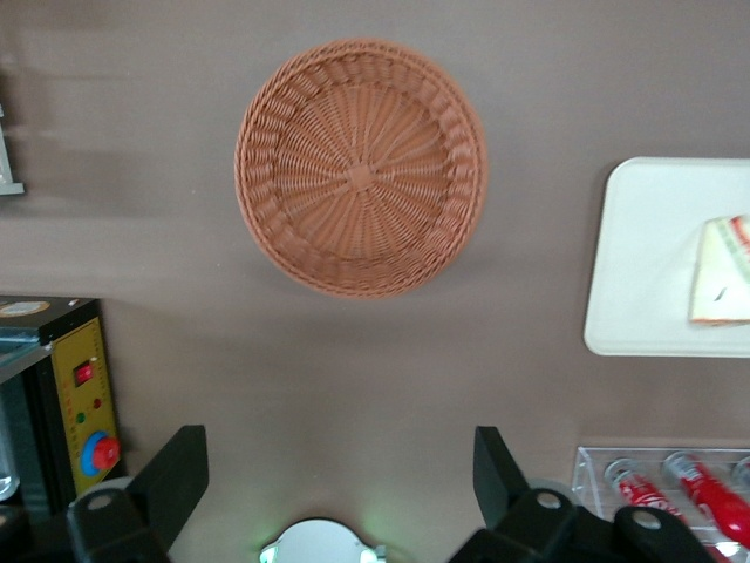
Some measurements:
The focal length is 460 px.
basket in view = 1
